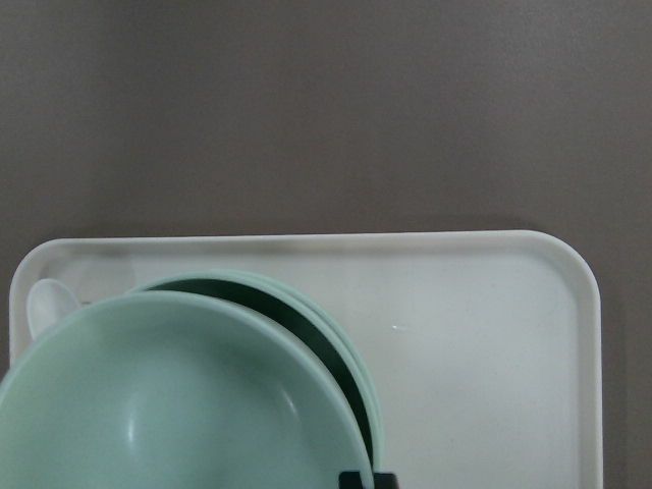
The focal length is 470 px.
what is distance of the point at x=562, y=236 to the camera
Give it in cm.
approx. 22.9 centimeters
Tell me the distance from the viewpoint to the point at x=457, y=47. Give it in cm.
approx. 23.8 centimeters
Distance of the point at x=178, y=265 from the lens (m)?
approx. 0.256 meters
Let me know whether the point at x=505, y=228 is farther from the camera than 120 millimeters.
yes
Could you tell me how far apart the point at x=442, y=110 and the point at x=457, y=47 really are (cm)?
approx. 3.3 centimeters
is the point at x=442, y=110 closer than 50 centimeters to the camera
yes
